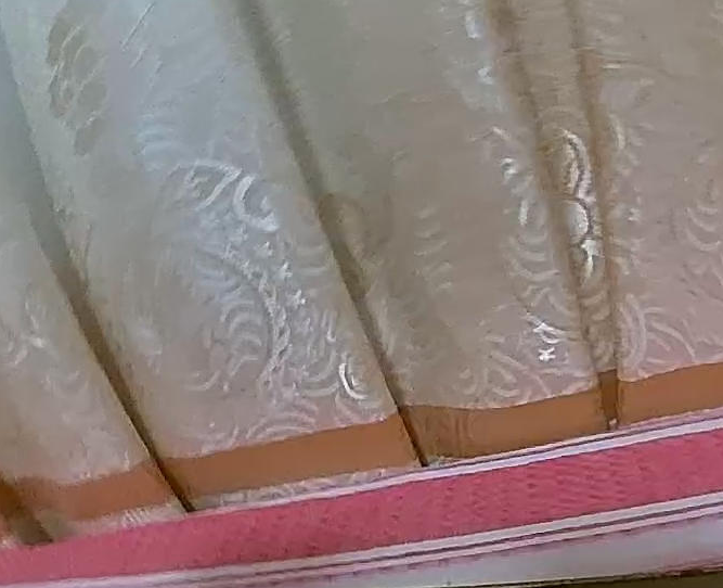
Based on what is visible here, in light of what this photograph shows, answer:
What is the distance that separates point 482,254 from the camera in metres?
0.325

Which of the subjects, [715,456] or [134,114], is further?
[134,114]

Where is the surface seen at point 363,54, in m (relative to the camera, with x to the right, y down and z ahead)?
(-0.003, -0.116, 0.307)

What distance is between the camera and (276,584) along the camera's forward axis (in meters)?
0.297

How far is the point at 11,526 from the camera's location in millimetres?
432

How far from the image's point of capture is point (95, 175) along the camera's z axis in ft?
1.111

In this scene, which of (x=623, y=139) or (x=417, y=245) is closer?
(x=623, y=139)

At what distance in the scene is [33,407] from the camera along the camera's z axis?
384 mm

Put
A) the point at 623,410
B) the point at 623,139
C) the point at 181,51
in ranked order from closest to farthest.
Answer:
the point at 623,139
the point at 181,51
the point at 623,410

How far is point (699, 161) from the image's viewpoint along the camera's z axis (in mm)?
280

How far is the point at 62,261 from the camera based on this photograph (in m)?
0.367

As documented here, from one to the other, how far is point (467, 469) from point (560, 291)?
10.8 centimetres

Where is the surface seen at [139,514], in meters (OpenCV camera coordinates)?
(-0.147, 0.131, 0.396)

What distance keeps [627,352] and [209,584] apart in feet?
0.808

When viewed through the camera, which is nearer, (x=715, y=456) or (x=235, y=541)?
(x=715, y=456)

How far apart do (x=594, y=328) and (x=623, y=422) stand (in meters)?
0.058

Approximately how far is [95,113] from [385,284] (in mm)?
182

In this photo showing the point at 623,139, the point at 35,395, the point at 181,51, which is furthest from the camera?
the point at 35,395

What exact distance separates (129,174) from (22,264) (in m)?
0.087

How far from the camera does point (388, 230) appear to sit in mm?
337

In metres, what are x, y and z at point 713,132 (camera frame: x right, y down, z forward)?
(0.157, -0.084, 0.276)

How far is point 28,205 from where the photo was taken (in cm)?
35.4

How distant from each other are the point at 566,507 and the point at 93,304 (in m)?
0.282
